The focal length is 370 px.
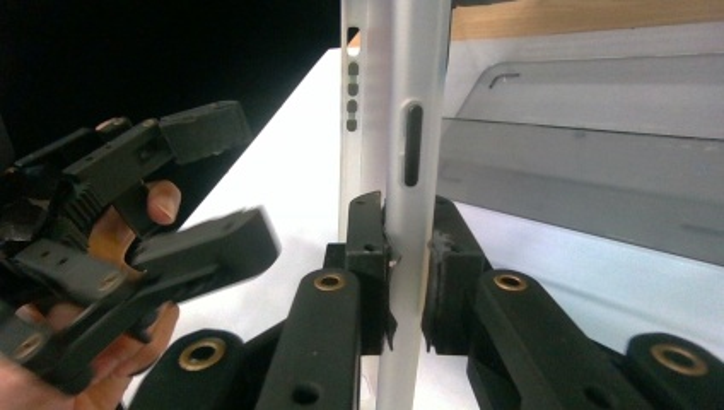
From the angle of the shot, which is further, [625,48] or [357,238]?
[625,48]

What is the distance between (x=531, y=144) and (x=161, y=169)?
0.861ft

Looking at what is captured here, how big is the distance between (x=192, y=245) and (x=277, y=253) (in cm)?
2.6

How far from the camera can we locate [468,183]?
0.301 metres

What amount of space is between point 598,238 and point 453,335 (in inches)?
7.75

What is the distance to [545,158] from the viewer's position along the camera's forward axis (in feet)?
0.919

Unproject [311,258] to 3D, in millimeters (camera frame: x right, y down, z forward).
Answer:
(-46, 50, 341)

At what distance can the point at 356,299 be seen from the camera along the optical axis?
6.7 cm

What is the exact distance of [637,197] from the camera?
0.232 meters

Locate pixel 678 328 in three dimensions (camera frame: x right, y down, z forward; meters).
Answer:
(0.161, 0.063, 0.187)

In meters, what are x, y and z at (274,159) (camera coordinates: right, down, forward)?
(-0.111, -0.057, 0.472)

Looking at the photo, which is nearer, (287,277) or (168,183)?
(168,183)

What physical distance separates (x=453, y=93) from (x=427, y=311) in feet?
1.090

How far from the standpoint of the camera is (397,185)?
78mm

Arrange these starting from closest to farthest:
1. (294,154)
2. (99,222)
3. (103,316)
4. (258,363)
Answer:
(258,363)
(103,316)
(99,222)
(294,154)

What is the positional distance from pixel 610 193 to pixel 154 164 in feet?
0.898

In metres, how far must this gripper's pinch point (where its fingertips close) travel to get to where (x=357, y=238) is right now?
0.031

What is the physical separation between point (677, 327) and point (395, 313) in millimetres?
187

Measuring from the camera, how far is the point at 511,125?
0.315m

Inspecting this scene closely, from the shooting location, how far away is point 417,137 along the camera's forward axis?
74 mm

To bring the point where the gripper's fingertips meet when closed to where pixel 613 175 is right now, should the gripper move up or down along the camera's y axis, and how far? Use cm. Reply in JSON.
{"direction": "up", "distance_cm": 2.6}

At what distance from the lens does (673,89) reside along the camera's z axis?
0.857 feet

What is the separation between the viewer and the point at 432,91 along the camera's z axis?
0.071 meters

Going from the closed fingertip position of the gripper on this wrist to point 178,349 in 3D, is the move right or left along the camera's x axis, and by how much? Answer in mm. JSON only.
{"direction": "left", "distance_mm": 38}

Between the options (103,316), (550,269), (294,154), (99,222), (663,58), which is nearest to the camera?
(103,316)

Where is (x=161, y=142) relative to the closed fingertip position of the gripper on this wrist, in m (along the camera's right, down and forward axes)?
(-0.112, -0.038, 0.078)

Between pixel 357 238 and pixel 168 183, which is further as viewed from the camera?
pixel 168 183
